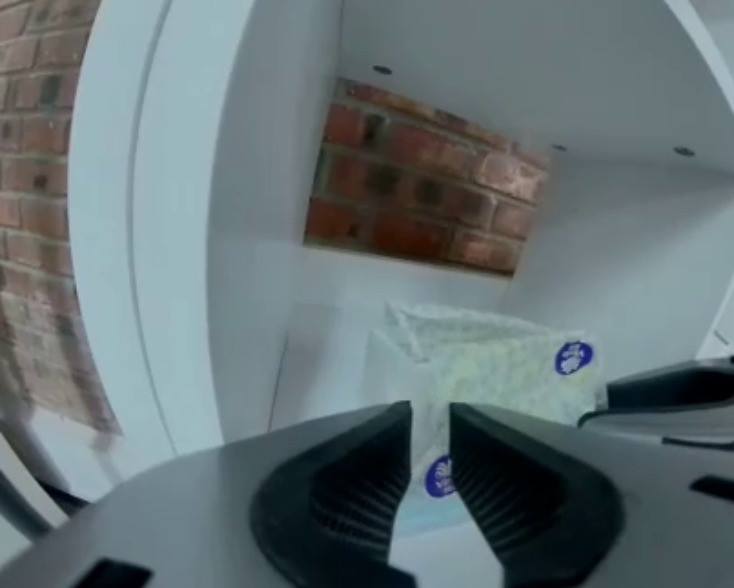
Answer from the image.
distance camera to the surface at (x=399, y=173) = 33.2 cm
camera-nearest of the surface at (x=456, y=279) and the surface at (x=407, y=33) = the surface at (x=407, y=33)
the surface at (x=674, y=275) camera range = 12.2 cm
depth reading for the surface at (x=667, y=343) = 12.6 cm
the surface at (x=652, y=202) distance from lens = 13.7 cm
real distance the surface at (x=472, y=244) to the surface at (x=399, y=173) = 15.2 cm
